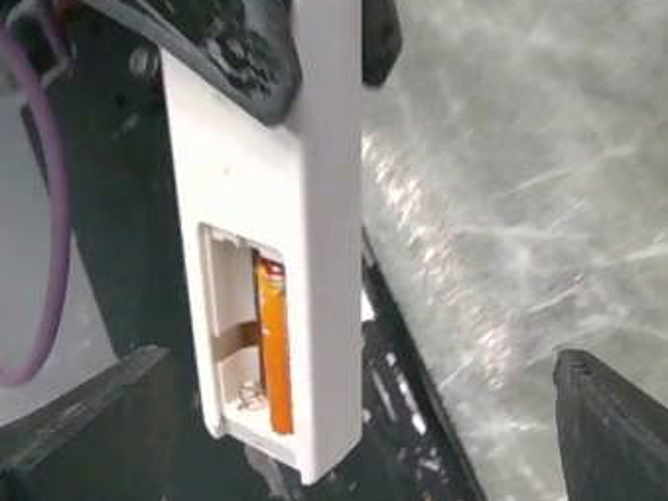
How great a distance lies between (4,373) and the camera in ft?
1.271

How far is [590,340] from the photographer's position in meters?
0.282

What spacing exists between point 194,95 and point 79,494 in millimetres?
83

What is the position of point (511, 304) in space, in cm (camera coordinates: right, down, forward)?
(6.3, 1.9, 29.7)

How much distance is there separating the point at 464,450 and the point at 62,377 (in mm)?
190

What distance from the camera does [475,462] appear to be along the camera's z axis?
0.972 ft

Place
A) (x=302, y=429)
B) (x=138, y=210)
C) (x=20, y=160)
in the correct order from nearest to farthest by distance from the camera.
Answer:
1. (x=302, y=429)
2. (x=138, y=210)
3. (x=20, y=160)

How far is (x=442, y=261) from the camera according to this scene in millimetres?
312

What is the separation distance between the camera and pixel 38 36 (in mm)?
417

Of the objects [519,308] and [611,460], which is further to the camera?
[519,308]

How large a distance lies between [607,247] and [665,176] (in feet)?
0.098

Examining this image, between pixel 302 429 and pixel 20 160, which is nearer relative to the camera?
pixel 302 429

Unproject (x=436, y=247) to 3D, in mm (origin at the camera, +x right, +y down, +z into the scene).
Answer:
(38, -1, 314)

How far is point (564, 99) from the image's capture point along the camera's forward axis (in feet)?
0.975

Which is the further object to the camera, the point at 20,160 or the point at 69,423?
the point at 20,160

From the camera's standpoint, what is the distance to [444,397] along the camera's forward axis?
0.305 metres

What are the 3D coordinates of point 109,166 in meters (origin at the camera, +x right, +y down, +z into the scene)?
(-0.099, -0.037, 0.390)

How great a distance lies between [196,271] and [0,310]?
10.30 inches

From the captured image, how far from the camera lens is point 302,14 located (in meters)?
0.142

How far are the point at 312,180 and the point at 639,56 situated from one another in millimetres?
176

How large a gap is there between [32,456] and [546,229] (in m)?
0.228

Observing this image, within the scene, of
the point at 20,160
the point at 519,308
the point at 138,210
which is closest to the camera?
the point at 519,308

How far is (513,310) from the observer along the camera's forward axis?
297 millimetres
